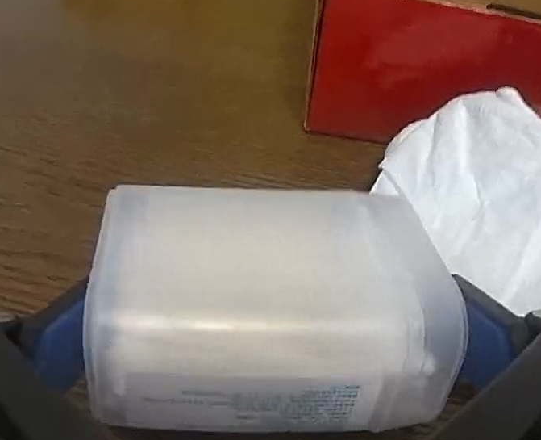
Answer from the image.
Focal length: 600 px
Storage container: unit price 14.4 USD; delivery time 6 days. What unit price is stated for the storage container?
14.4 USD

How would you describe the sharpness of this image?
The image is somewhat soft and lacks fine detail.

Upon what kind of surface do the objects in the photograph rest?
A brown wooden surface

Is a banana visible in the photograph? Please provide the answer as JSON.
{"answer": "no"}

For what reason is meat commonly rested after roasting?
Resting allows the juices to redistribute, so that the meat loses less moisture when it is carved.

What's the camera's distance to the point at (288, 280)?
12.8 cm

